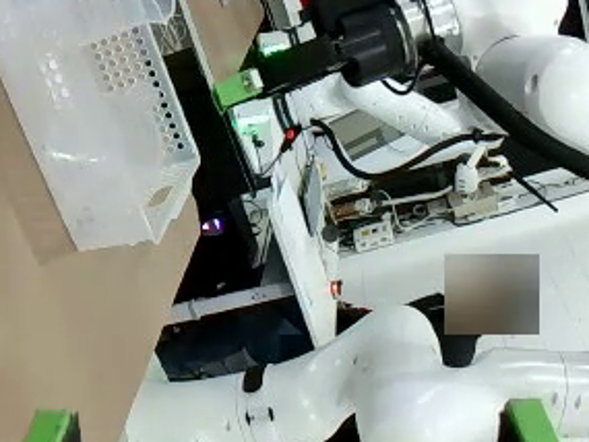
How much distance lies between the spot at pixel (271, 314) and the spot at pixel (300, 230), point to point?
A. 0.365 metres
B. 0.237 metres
A. 0.365 metres
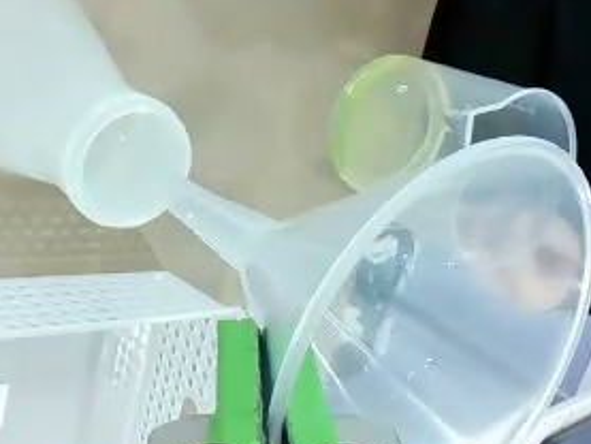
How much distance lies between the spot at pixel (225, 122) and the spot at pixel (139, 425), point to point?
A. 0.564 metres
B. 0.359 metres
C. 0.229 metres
C. 0.229 metres
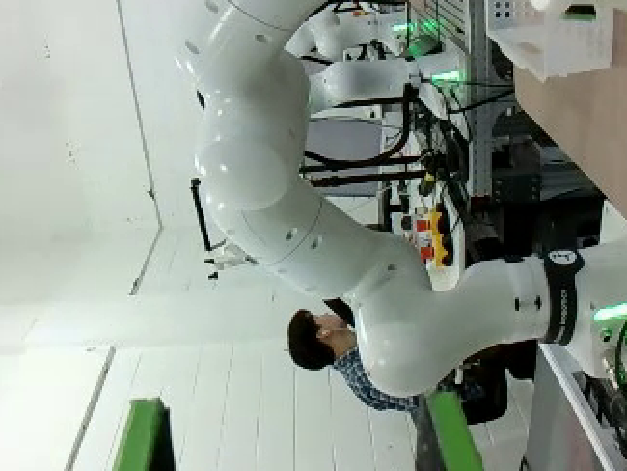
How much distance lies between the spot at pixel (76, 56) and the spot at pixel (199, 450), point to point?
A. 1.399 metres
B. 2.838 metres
B. 2.838 metres
